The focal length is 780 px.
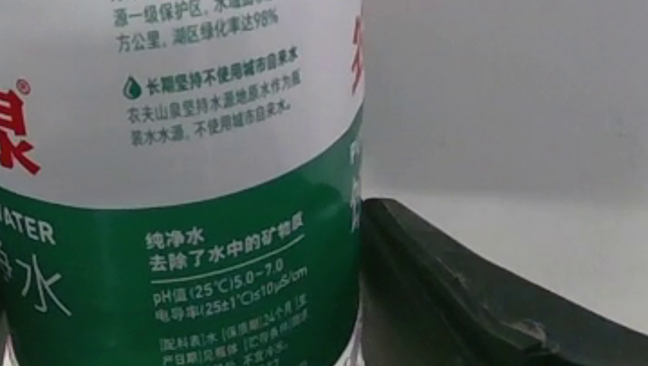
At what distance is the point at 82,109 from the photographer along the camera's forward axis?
0.267 ft

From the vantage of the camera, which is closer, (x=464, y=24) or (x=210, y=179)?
(x=210, y=179)

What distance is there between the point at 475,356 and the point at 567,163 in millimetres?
81

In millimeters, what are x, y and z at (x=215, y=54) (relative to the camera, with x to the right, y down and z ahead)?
(-12, -14, 82)

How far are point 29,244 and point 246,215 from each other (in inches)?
1.08

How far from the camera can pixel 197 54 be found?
8.1 cm

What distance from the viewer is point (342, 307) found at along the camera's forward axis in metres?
0.115

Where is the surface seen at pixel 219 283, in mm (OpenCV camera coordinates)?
(-13, 12, 96)

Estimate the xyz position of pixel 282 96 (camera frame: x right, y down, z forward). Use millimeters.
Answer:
(-5, -10, 89)

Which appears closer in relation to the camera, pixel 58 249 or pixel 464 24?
pixel 58 249

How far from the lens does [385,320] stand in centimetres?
12.7

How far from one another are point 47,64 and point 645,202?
0.128m

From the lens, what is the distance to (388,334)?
12.7 cm

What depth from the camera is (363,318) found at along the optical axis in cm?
14.0

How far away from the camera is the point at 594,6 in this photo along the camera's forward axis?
0.476 ft

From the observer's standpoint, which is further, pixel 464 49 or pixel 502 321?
pixel 464 49

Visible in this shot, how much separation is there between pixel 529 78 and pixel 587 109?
0.013 meters

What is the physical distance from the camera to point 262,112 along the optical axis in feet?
0.290

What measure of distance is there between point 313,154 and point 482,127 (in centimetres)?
6.9

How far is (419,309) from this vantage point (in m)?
0.111
